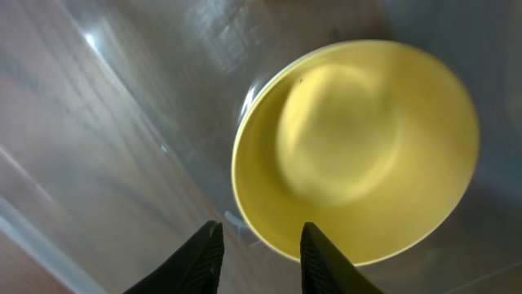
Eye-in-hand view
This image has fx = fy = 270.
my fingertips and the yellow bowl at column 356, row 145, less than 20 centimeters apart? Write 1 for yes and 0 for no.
1
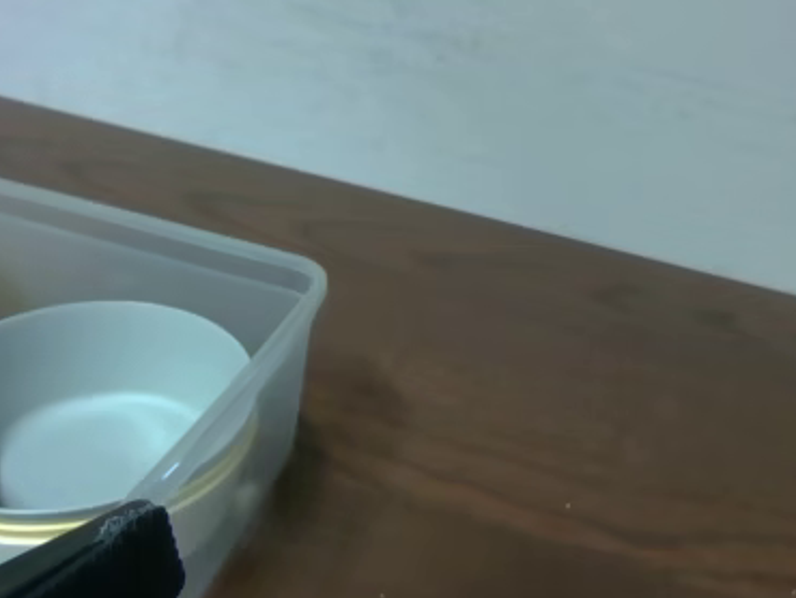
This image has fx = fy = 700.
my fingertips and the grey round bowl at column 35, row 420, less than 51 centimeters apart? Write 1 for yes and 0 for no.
1
